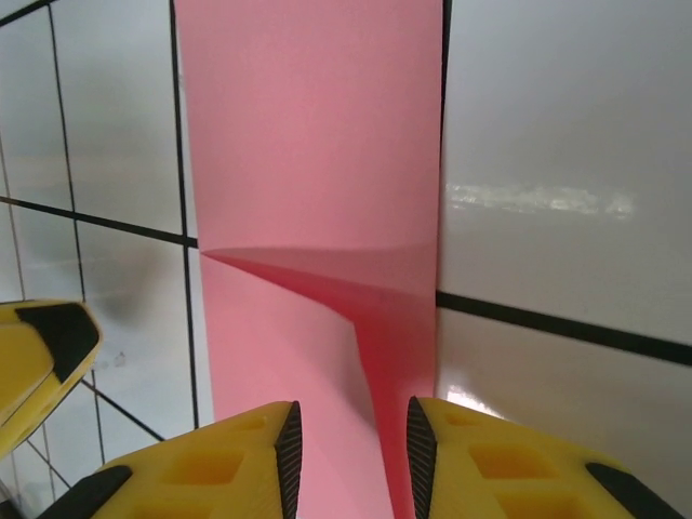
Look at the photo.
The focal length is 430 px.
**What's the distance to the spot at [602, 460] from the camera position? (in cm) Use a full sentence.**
Along the camera's viewing axis, the spot at [602, 460] is 6.4 centimeters out.

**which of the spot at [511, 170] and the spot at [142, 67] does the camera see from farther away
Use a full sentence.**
Ranking the spot at [511, 170] and the spot at [142, 67] by depth, the farther comes out as the spot at [142, 67].

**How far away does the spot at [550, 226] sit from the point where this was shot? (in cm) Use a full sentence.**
Along the camera's viewing axis, the spot at [550, 226] is 8.4 centimeters out.

